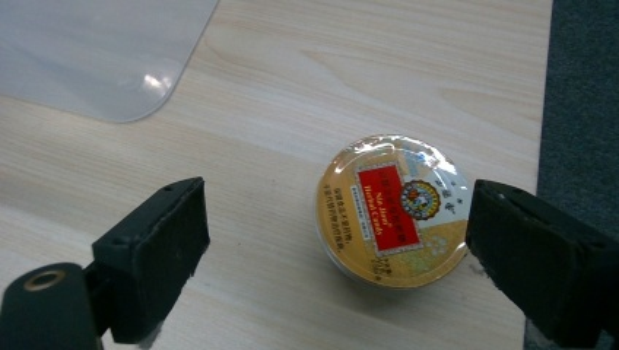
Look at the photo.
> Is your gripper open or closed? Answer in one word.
Open
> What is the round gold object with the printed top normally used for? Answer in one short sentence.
It is normally used for holding herbal candy.
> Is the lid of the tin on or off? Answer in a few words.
The lid is on.
> What depth does the camera see the round candy tin at (394, 212) at?
139 mm
